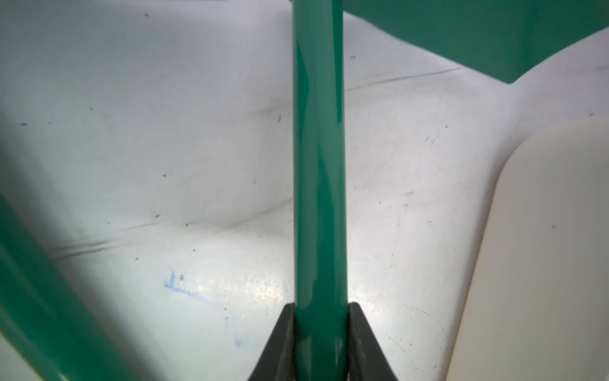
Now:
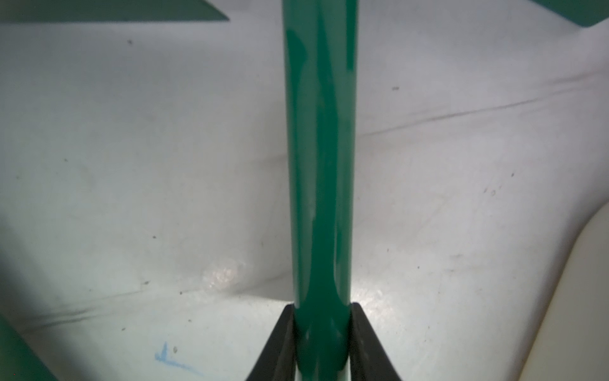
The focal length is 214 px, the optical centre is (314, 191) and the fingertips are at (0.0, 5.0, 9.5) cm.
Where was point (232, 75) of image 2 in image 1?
[230, 43]
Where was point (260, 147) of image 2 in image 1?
[251, 100]
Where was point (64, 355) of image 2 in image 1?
[84, 283]
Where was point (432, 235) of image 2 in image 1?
[389, 175]
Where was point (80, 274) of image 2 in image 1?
[100, 209]
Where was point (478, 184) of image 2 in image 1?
[421, 134]
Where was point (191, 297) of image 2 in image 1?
[195, 228]
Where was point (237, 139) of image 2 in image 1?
[233, 93]
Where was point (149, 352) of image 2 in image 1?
[159, 280]
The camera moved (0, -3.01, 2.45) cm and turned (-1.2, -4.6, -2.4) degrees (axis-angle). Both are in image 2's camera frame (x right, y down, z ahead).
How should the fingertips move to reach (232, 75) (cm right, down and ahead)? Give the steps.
Match in image 1: (230, 43)
Lens distortion: small, but non-square pixels can throw off triangulation
Depth ≈ 7.9 cm
Right of the camera ≈ -3.0 cm
Down from the camera ≈ -4.0 cm
Offset = (right, down, depth) − fingertips = (-3.0, -4.0, 7.9) − (0.0, 5.0, 9.5) = (-3.0, -9.0, -1.6) cm
If I closed now, would that point be between the fingertips? no
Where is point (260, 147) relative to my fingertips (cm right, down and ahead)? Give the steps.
Match in image 1: (251, 100)
Lens distortion: small, but non-square pixels can throw off triangulation
Depth ≈ 8.6 cm
Right of the camera ≈ -2.2 cm
Down from the camera ≈ -1.6 cm
Offset = (right, down, depth) − fingertips = (-2.2, -1.6, 8.6) − (0.0, 5.0, 9.5) = (-2.2, -6.6, -0.9) cm
If I closed now, would that point be between the fingertips? no
